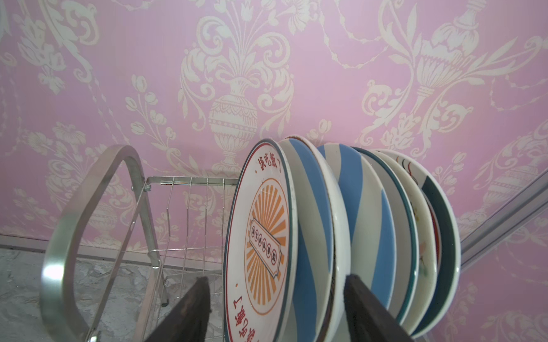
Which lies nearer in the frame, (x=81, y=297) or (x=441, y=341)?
(x=81, y=297)

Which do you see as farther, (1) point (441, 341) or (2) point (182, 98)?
(1) point (441, 341)

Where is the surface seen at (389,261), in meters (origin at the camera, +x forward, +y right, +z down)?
(0.149, 0.082, 0.060)

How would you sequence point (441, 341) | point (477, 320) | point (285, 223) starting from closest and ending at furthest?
point (285, 223) → point (477, 320) → point (441, 341)

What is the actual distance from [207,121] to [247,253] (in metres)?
0.213

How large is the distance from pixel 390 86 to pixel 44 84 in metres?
0.524

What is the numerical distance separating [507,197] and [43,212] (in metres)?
1.020

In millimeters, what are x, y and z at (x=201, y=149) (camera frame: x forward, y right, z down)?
(382, -132, -37)

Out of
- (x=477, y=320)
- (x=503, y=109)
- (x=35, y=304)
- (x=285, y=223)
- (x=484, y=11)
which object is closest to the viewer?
(x=285, y=223)

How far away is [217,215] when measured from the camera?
478 mm

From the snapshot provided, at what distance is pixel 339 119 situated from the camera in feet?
1.128

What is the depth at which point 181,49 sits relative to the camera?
0.290m

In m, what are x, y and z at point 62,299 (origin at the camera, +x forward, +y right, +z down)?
(0.137, -0.135, 0.077)

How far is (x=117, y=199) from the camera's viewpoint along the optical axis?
456 millimetres

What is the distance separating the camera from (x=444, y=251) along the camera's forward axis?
174 millimetres

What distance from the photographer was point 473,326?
50.0 cm

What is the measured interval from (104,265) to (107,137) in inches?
12.54

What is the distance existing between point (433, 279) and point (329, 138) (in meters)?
0.244

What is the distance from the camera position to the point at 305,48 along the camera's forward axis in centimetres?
28.6

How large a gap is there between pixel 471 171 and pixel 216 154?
0.487 m

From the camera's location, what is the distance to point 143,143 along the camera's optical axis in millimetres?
377

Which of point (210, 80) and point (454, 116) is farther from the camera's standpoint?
point (454, 116)

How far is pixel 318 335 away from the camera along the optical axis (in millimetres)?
133
